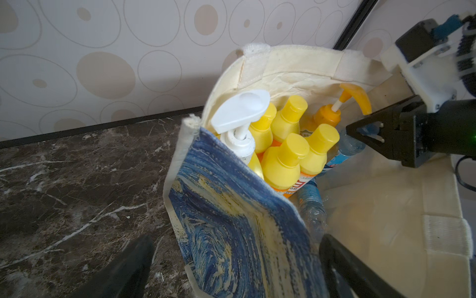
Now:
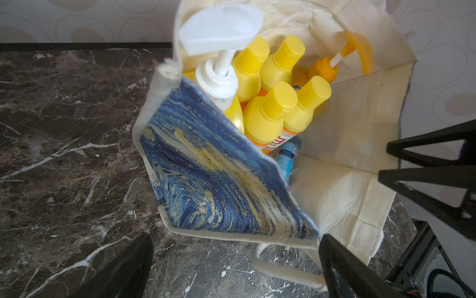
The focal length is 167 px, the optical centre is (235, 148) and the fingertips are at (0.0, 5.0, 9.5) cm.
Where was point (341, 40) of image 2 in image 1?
[337, 89]
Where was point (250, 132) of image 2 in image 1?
[270, 180]
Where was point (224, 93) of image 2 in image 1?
[244, 153]
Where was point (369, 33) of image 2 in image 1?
[360, 79]
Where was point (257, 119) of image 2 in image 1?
[275, 168]
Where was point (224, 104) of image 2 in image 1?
[245, 160]
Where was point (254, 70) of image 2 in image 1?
[265, 127]
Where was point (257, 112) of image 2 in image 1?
[274, 161]
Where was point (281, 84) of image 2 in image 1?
[292, 136]
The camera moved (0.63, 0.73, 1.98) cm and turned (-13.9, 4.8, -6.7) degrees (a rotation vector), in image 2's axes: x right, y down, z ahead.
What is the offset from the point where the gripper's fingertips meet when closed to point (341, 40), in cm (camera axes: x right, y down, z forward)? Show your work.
Same point in image 1: (337, 89)
Lens distortion: small, but non-square pixels can throw off triangulation
Depth ~ 20.8 cm
Right of the camera ~ 13.2 cm
Down from the camera ~ -12.7 cm
Offset = (right, down, depth) - fingertips = (13.2, -12.7, 20.8) - (0.0, 5.0, 9.5) = (13.2, -17.7, 11.3) cm
Between the fingers? no
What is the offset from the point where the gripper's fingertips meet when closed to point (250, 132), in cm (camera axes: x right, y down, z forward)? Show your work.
Same point in image 1: (270, 180)
Lens distortion: small, but non-square pixels can throw off triangulation
Depth ~ 18.4 cm
Right of the camera ~ 1.6 cm
Down from the camera ~ -1.6 cm
Offset = (right, down, depth) - fingertips = (1.6, -1.6, 18.4) - (0.0, 5.0, 9.5) = (1.6, -6.6, 8.9) cm
Between the fingers? no
